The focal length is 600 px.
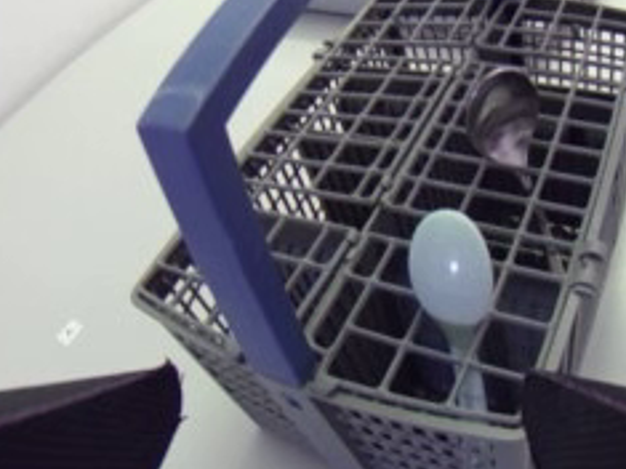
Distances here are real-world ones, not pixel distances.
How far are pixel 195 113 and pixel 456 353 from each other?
0.343ft

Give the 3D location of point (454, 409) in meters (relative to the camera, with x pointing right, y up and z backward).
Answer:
(0.037, -0.046, -0.152)

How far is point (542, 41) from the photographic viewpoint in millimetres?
246

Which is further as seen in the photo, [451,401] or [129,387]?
[451,401]

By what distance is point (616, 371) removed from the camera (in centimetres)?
25.7

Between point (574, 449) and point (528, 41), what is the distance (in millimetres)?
217

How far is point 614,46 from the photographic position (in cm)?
23.4

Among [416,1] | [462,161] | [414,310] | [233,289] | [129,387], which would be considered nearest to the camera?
[129,387]

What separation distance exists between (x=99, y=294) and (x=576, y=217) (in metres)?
0.326

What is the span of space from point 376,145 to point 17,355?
12.23 inches

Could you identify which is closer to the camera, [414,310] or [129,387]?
[129,387]

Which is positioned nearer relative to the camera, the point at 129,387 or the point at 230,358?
the point at 129,387

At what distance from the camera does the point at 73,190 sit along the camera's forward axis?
1.652ft

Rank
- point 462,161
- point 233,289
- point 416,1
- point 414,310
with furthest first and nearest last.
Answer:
point 416,1, point 462,161, point 414,310, point 233,289

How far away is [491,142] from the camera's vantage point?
19.4cm

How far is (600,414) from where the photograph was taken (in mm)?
71

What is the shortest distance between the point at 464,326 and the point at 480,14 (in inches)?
7.25

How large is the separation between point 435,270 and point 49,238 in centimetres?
40.2

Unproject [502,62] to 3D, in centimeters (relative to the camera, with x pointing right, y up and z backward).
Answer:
(8.3, 7.6, -25.1)

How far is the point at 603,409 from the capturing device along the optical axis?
0.229ft

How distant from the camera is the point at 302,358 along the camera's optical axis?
166 mm

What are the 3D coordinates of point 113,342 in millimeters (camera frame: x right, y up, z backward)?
(-129, -69, -370)

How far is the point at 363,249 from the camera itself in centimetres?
19.5
